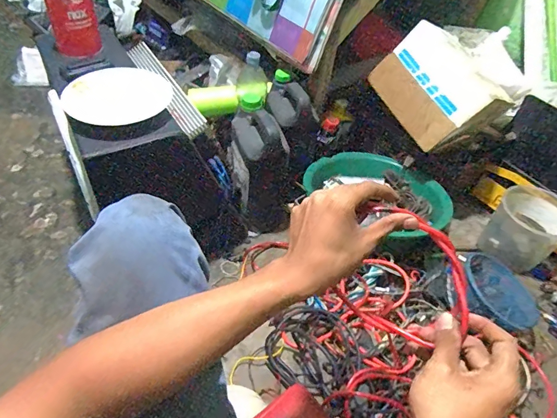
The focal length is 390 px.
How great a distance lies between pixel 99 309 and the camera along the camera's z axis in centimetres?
39.5

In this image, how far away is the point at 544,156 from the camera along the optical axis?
1036 millimetres

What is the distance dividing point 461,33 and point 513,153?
0.403 m

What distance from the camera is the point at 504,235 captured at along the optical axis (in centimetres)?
100.8

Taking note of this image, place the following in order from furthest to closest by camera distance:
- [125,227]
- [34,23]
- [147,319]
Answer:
[34,23] > [125,227] > [147,319]

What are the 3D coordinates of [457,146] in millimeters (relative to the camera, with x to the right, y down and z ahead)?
(484, -173, 1109)

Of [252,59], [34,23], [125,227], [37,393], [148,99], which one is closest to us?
[37,393]

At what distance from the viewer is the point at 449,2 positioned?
1.127 m

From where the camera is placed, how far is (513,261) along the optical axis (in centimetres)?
99.6

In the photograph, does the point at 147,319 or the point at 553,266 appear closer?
the point at 147,319

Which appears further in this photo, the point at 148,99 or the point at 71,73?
the point at 148,99

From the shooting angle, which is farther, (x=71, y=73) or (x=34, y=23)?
(x=34, y=23)

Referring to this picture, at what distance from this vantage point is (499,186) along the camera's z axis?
1105mm

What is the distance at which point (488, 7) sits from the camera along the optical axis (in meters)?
1.231

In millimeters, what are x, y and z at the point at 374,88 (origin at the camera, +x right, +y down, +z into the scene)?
(250, -319, 1050)

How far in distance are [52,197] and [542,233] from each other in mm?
1249

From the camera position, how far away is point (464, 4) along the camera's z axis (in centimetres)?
117.5

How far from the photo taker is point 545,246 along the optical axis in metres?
0.966

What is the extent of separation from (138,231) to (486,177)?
101.4 cm

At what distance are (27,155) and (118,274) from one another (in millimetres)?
997

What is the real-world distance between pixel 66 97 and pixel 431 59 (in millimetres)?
834

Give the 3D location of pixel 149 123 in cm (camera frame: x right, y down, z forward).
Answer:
(-23.5, -15.7, 69.8)

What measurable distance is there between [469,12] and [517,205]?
0.613 meters
